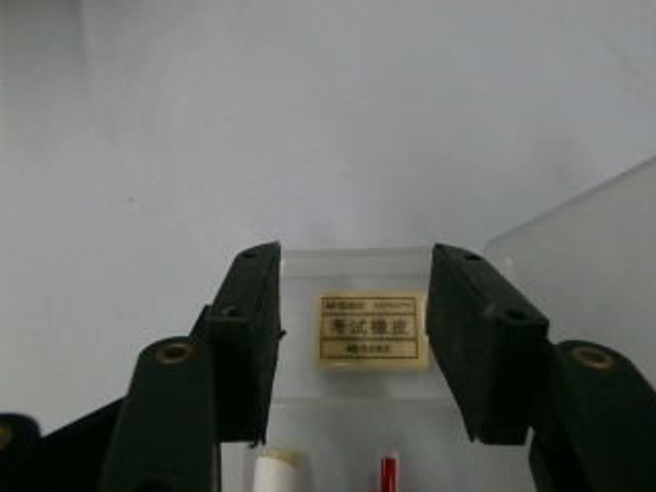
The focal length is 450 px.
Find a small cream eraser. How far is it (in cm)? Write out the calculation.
Position in the image: (370, 320)
Opposite edges: (372, 292), (372, 367)
Apparent size = 367 - 292 = 75 px
Physical size: about 2.2 cm
Depth = focal length * physical size / apparent size = 450 * 2.2 / 75 = 13.2 cm
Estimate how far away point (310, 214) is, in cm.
15.9
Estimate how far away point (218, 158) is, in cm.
17.1
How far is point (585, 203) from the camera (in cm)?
15.0
